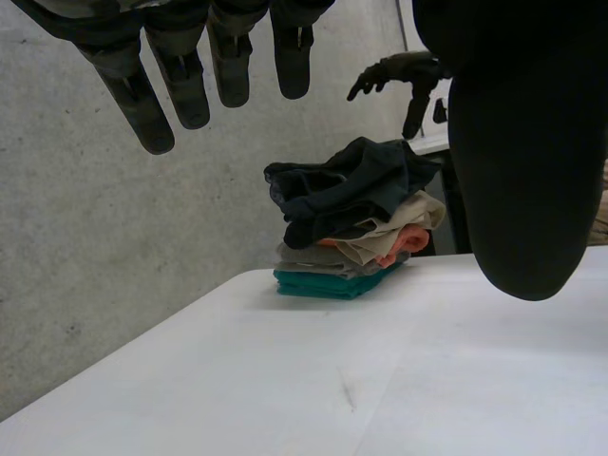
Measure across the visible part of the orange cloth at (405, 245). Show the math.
Actual size ≈ 9.7 cm
Endpoints: (383, 268), (423, 228)
Size in the image = sqrt((423 - 383)^2 + (268 - 228)^2) = 57 px
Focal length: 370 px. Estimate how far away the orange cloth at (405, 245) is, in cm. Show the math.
Distance from the camera = focal length * actual size / size in the image = 370 * 9.7 / 57 = 63.0 cm
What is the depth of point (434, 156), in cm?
170.9
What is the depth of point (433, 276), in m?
0.639
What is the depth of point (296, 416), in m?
0.387
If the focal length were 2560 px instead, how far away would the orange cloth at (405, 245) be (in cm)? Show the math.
Distance from the camera = focal length * actual size / size in the image = 2560 * 9.7 / 57 = 435.6 cm
